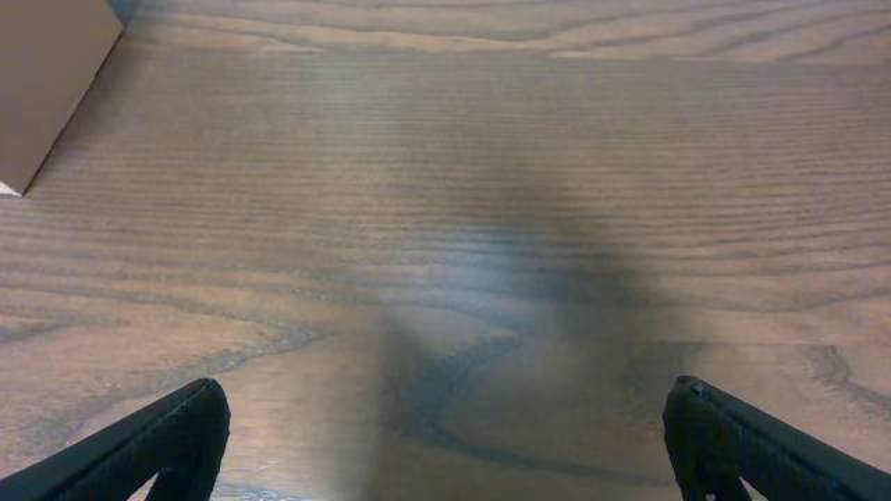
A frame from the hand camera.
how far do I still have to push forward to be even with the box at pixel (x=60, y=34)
201 millimetres
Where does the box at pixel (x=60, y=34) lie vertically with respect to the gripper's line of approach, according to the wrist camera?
up 76 millimetres
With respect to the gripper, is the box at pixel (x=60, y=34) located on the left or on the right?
left
